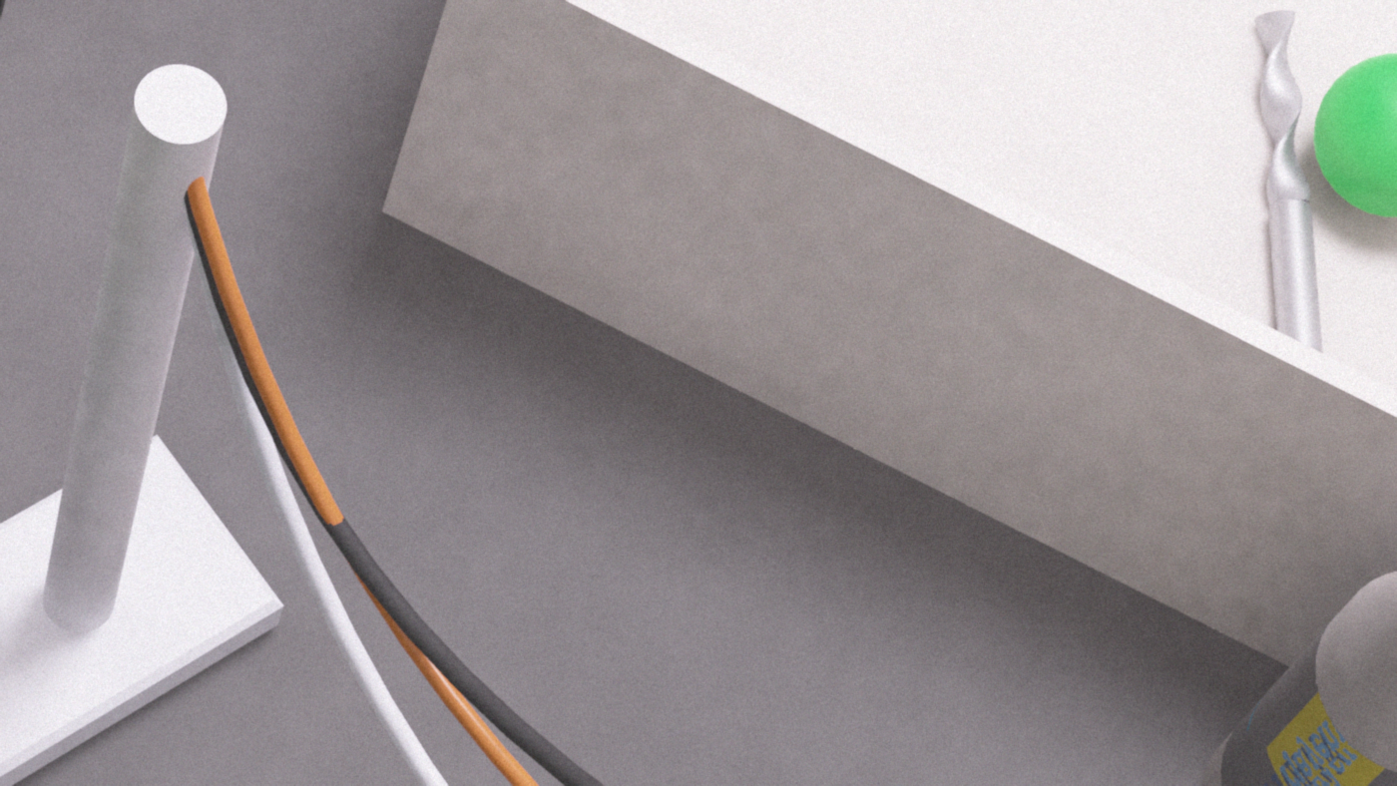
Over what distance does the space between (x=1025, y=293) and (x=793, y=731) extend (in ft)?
0.407

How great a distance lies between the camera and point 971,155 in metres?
1.027

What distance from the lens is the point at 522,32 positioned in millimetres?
897

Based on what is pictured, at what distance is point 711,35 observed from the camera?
1.026m

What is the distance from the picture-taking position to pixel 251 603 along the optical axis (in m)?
0.913

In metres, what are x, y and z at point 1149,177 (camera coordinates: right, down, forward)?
(0.118, -0.056, 1.036)

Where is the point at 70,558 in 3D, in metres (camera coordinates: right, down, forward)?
(-0.137, 0.036, 0.868)

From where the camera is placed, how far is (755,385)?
97.9 centimetres

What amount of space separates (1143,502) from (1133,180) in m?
0.118

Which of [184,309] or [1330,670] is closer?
[1330,670]

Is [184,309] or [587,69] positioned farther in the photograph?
[184,309]

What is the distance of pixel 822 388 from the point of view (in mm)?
967

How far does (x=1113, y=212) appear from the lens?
1029mm

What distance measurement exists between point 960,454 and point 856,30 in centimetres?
13.3

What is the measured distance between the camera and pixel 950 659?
963mm

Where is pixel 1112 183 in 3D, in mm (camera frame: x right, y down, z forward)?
(108, -55, 1033)

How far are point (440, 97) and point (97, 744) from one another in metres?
0.170

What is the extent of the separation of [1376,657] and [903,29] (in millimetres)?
248

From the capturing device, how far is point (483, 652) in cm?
93.7

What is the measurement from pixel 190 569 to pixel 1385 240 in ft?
1.099
